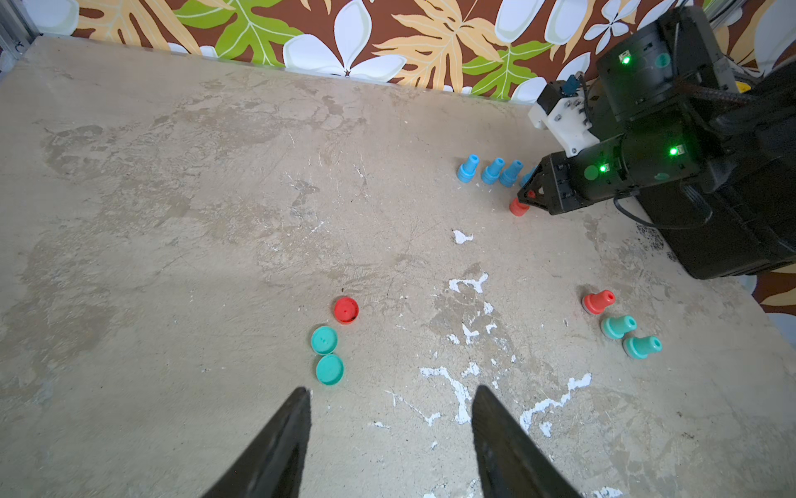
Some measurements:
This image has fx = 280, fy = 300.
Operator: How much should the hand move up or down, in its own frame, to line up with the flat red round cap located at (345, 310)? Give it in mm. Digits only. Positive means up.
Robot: -106
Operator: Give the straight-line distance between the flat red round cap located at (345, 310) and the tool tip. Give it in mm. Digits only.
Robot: 211
